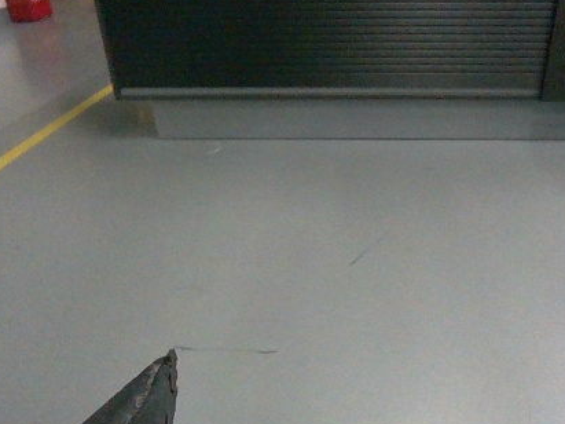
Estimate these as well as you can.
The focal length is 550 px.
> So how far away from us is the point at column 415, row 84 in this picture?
166.5 cm
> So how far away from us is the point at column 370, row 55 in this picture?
165.2 cm
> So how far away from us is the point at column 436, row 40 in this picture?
160.1 cm
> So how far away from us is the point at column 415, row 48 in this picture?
162.2 cm
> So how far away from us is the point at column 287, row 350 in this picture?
98.2 cm
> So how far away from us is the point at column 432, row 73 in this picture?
164.4 cm
